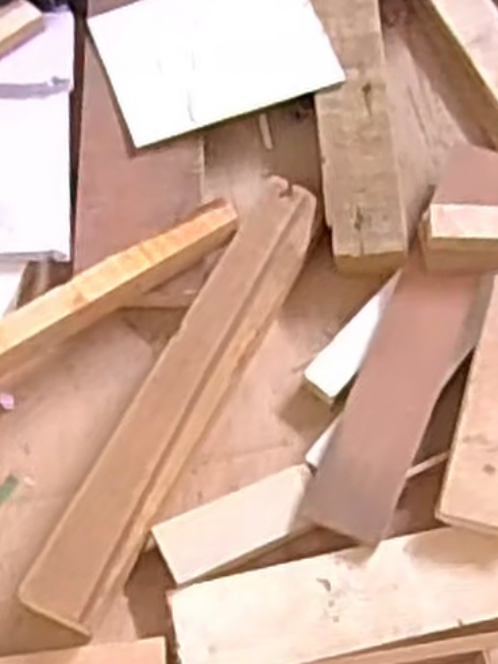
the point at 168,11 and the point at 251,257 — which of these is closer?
the point at 251,257

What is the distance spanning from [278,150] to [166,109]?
0.097 meters

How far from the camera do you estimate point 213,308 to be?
0.801m

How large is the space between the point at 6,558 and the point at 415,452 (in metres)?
0.296

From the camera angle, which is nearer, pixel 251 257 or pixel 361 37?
pixel 251 257

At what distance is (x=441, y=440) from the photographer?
0.771 meters

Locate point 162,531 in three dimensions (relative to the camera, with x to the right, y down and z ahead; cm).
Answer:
(-5.9, 13.7, 73.5)

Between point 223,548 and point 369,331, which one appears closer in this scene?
point 223,548

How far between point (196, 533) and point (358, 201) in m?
0.289

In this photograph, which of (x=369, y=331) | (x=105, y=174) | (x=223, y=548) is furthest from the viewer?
(x=105, y=174)

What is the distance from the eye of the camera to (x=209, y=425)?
0.781 meters

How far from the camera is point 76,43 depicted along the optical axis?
941 millimetres

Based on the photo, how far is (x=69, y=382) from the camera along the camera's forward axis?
814 mm

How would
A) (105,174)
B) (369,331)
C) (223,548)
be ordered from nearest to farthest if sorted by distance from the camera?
(223,548)
(369,331)
(105,174)

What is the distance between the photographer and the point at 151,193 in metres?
0.874

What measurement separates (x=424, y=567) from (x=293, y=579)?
8.9 cm

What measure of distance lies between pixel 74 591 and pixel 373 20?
0.529 metres

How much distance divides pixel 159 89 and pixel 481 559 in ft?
1.511

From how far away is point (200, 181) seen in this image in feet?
2.876

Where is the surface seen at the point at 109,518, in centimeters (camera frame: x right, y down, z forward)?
(-9.4, 12.6, 72.6)

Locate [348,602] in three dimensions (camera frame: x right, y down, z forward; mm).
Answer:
(67, 181, 709)

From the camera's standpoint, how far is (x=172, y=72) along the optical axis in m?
0.915

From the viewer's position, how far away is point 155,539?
0.733 meters
